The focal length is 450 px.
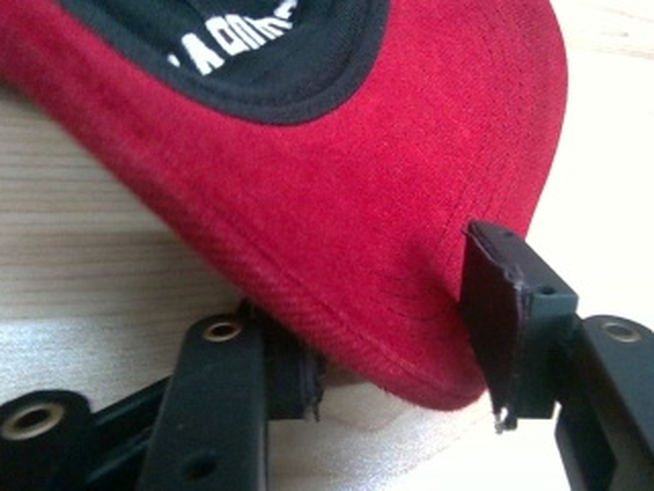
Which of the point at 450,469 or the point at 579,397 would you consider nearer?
the point at 579,397

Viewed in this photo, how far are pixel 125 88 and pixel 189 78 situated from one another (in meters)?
0.017

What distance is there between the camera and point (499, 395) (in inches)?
3.04

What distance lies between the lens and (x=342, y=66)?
5.36 inches

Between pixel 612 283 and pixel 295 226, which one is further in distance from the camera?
pixel 612 283

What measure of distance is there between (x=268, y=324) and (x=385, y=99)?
0.091 metres

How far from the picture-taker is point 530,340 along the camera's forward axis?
7.0 centimetres

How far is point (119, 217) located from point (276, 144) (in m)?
0.042

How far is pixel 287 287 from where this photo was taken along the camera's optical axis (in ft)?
0.253

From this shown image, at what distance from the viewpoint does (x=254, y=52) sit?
11.9 centimetres

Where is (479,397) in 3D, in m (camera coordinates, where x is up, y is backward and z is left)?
(-0.039, -0.112, -0.039)

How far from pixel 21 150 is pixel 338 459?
10.3 cm

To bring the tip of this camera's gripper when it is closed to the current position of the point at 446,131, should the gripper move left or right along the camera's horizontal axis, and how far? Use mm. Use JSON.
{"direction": "right", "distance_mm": 24}

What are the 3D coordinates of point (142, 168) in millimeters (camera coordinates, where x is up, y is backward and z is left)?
(13, -76, 31)

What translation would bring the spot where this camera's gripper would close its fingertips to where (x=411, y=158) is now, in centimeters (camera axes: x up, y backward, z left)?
(2.7, -1.8, -0.8)

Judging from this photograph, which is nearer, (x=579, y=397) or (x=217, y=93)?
(x=579, y=397)

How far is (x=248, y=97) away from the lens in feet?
0.343

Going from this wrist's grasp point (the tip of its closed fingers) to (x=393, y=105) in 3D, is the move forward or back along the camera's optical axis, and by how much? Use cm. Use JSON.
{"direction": "forward", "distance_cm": 2.9}

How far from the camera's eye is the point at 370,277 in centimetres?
9.5

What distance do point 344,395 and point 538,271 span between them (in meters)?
0.055

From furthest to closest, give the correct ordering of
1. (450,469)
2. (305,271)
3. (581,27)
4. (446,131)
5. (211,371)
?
(581,27), (446,131), (450,469), (305,271), (211,371)

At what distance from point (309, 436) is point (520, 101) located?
15.1cm

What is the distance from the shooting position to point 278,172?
97 millimetres

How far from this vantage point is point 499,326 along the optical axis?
0.255 ft

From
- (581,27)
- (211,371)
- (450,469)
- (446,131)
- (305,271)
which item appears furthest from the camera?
(581,27)

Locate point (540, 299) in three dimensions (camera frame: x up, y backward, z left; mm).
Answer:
(-9, -68, -34)

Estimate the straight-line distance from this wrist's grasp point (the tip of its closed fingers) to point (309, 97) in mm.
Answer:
47
